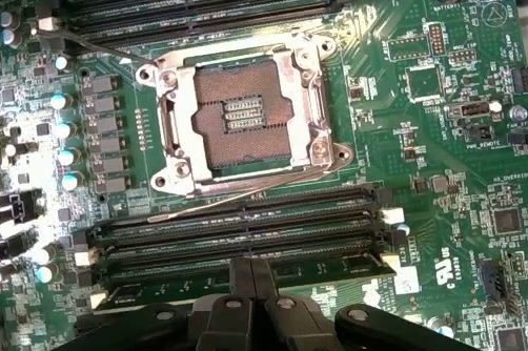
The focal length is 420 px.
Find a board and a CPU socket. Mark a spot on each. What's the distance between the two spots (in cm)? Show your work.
Board: at (414, 56), depth ≈ 20.8 cm
CPU socket: at (242, 101), depth ≈ 21.2 cm
Difference in the image plane ≈ 9.0 cm
Depth difference = 21.2 − 20.8 = 0.4 cm
Distance = √(difference in the image plane² + depth difference²) = √(9.0² + 0.4²) = 9.0 cm
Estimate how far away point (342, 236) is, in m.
0.206
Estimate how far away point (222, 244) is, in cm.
21.2
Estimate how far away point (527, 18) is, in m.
0.216
